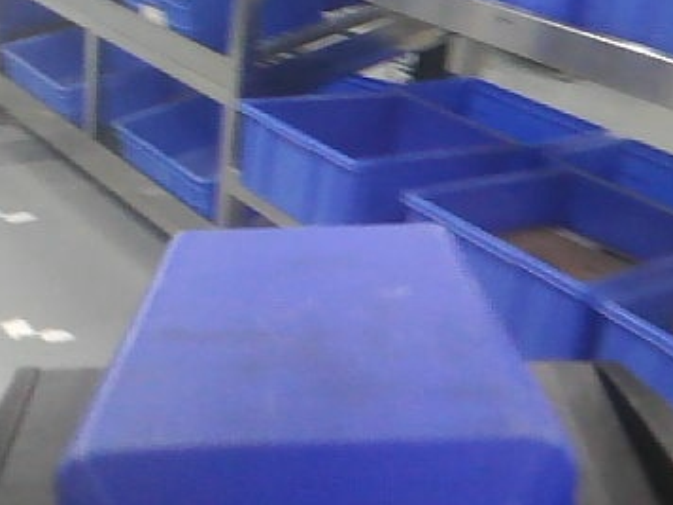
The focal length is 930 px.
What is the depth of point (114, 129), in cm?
231.1
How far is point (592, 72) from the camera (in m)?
1.257
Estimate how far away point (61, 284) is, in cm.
205.6
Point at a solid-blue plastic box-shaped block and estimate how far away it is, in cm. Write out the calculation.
Pixel: (320, 464)
Endpoints: (74, 441), (566, 441)
Size in pixels = 566 - 74 = 492 px
Real size ≈ 4.0 cm
Distance = focal length * real size / size in pixels = 930 * 4.0 / 492 = 7.6 cm
